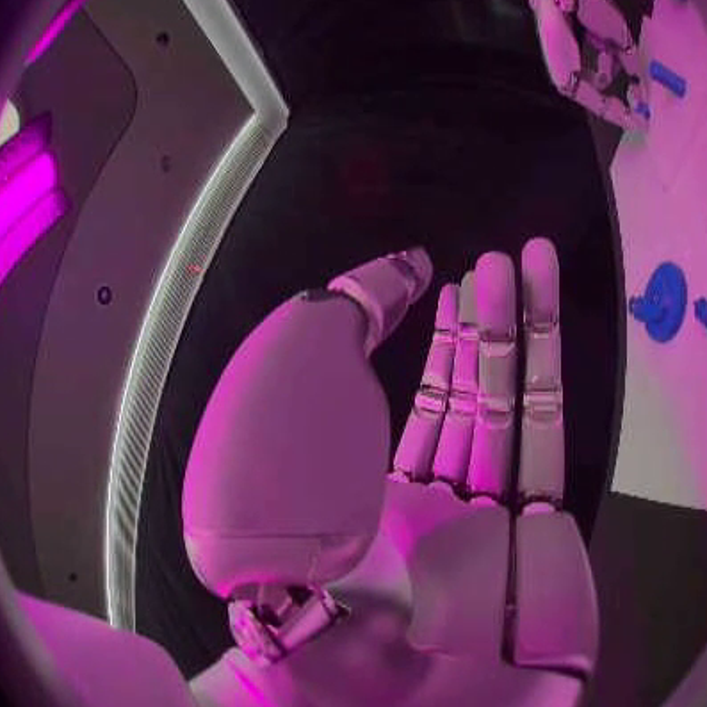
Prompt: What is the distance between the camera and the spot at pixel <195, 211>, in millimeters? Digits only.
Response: 1069

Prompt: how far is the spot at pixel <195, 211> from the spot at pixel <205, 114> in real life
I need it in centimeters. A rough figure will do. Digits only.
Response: 42

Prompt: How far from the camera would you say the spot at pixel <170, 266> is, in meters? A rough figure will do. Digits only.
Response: 1.08

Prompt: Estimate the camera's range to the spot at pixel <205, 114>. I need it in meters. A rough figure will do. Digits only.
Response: 0.92

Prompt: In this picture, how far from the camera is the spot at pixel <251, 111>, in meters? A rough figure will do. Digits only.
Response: 1.03

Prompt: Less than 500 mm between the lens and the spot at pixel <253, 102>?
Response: No

